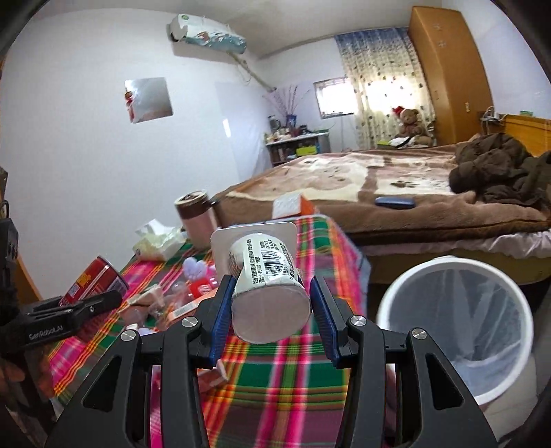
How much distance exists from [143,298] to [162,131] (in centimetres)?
150.2

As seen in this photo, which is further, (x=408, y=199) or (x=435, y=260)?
(x=408, y=199)

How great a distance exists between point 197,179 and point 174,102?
2.346 feet

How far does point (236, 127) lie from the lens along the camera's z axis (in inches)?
81.33

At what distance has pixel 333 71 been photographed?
80.45 inches

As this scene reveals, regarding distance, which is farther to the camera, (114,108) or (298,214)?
(114,108)

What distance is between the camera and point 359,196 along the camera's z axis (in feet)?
2.442

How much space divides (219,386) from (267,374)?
5.5 cm

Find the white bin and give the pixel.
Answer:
(458, 331)

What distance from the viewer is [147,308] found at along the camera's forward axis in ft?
0.964

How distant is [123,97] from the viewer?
102.0 cm

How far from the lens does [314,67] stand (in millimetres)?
2123

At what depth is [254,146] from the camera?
7.696 feet

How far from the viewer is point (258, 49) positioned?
2139 millimetres

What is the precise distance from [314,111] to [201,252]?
2.613 m

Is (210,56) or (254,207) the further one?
(210,56)

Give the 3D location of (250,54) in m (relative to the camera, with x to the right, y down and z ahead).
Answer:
(-0.264, -2.358, 2.145)

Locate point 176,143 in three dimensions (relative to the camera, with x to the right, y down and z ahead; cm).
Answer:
(-74.5, -67.8, 147.6)
